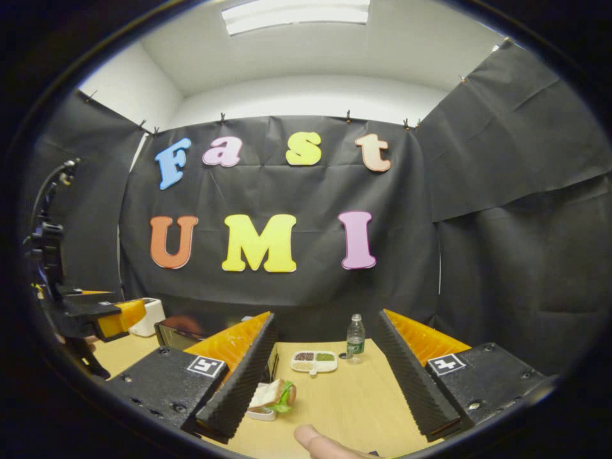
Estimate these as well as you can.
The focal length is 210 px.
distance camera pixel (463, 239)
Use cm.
Approximately 72 centimetres.
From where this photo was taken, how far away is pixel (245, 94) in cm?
Approximately 133 centimetres.
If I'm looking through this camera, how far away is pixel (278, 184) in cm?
Approximately 101 centimetres.
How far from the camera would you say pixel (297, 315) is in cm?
Approximately 88 centimetres.
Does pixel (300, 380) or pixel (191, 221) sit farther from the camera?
Pixel (191, 221).
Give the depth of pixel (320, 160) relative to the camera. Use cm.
Approximately 104 centimetres.
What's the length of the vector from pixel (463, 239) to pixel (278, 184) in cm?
Approximately 95 centimetres.
